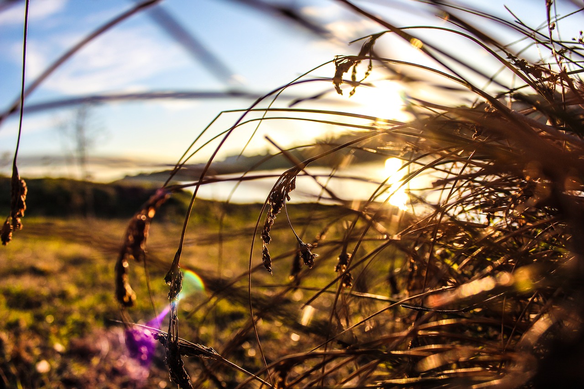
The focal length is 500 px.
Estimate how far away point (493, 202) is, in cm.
21.3
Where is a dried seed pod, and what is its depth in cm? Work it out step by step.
Location: (136, 245)
Endpoints: (117, 299), (160, 189)
Apparent size = √((160 − 117)² + (299 − 189)²) = 118 px
Actual size ≈ 5.0 cm
Depth = focal length × actual size / apparent size = 500 × 5.0 / 118 = 21.2 cm
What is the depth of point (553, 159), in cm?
15.3
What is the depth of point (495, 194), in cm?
21.7
